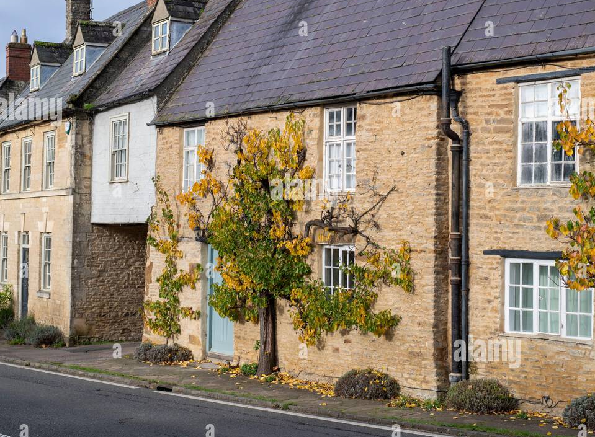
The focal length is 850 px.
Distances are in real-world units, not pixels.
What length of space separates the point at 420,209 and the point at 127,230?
13.0 m

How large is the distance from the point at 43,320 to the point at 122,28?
999cm

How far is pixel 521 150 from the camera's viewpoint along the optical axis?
538 inches

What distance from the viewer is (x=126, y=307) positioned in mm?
25412

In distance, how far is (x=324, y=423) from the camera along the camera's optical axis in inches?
499

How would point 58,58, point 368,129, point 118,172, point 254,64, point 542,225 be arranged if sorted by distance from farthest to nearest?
point 58,58 → point 118,172 → point 254,64 → point 368,129 → point 542,225

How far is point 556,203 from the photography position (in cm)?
1307

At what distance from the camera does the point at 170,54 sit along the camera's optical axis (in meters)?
23.1

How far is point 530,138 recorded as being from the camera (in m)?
13.6

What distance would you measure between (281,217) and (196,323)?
443 cm

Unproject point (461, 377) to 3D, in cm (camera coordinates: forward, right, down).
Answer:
(1401, 270, 263)

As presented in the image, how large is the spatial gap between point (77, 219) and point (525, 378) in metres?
15.3

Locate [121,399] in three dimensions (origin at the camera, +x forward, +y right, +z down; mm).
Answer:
(14895, -3067, 3165)

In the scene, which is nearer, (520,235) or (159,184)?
(520,235)

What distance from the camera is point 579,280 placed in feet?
39.4

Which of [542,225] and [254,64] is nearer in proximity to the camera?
[542,225]

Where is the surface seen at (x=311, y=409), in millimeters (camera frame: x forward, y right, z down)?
(13808, 222, 3100)

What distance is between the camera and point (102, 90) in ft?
81.6

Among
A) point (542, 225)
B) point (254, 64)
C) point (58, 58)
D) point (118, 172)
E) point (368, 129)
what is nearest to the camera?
point (542, 225)

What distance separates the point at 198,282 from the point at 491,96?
28.8 ft

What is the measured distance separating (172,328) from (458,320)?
28.1 ft

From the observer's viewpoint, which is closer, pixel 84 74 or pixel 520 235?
pixel 520 235

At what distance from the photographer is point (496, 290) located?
13.8 m
